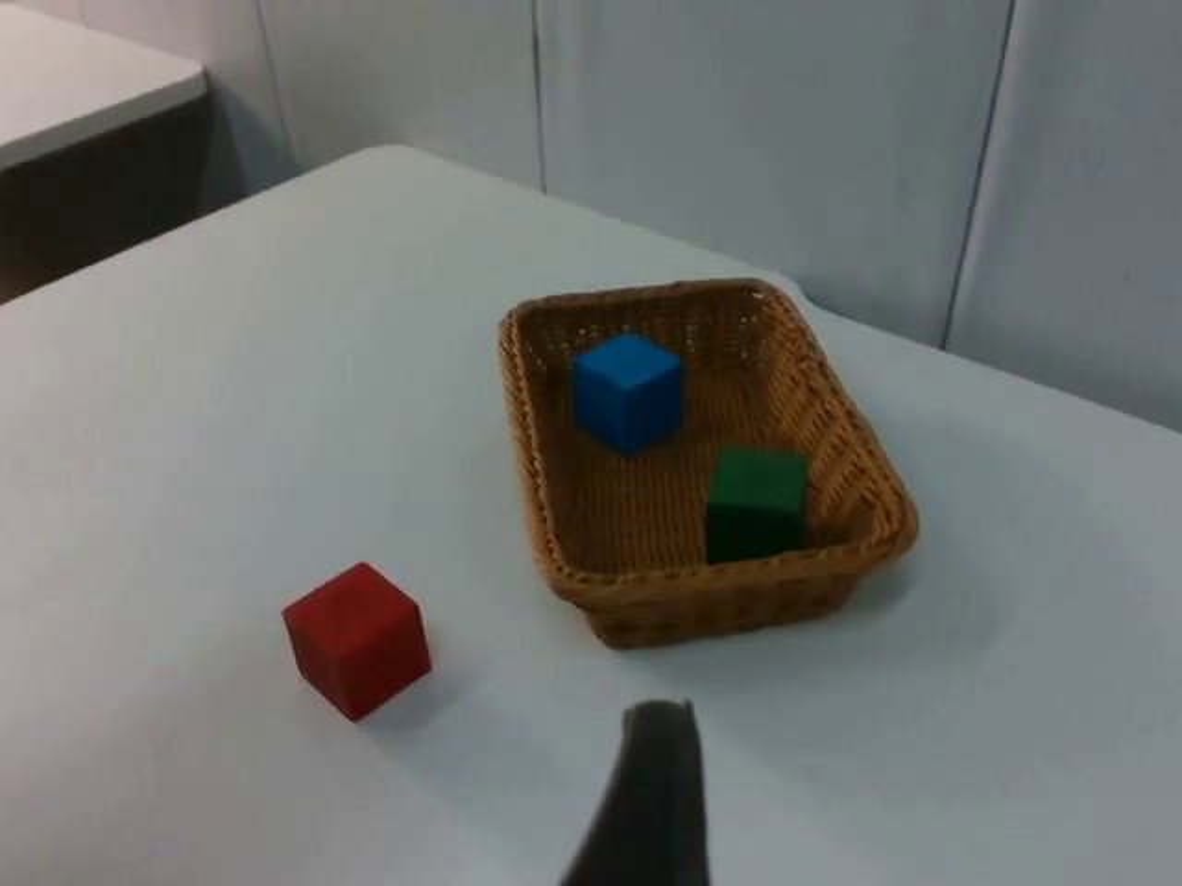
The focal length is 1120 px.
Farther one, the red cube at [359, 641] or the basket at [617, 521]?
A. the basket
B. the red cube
A
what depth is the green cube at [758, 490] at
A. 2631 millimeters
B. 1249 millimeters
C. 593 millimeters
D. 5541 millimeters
C
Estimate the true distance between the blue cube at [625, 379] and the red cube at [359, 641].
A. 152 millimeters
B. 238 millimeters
B
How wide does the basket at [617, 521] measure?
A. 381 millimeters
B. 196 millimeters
B
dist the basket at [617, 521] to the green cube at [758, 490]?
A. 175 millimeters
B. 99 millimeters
B
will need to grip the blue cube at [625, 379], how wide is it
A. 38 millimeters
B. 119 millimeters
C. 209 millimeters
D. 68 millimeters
D
